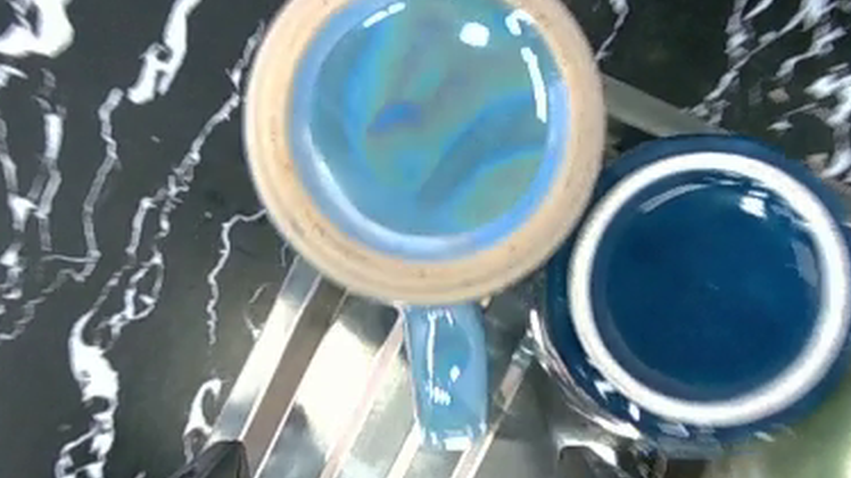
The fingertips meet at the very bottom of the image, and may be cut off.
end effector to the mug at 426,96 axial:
3.6 in.
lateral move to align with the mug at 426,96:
0.2 in right.
